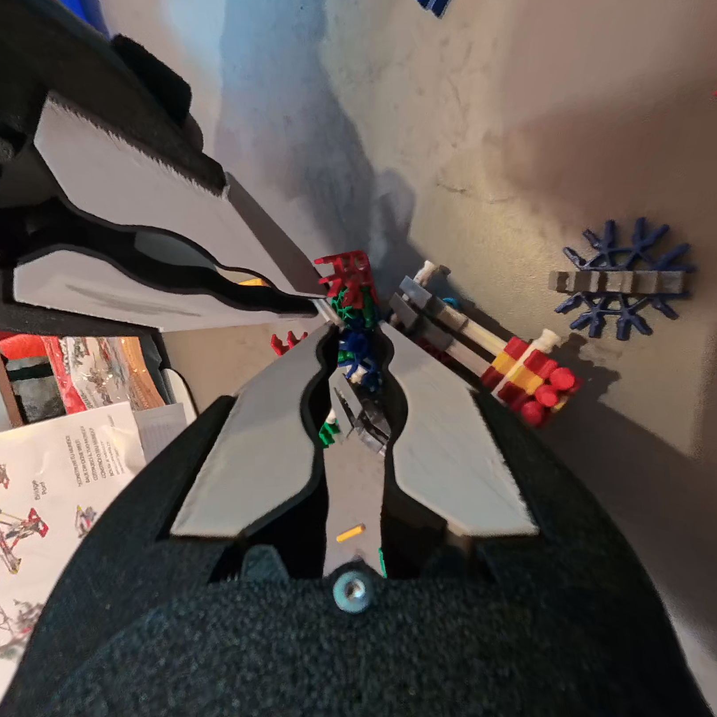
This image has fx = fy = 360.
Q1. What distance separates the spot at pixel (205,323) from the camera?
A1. 5.5 inches

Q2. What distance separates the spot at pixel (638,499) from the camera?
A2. 5.0 inches

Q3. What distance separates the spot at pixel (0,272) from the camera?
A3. 4.1 inches

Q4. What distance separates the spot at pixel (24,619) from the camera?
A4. 6.8 inches

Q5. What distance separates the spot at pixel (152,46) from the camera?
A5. 9.6 inches

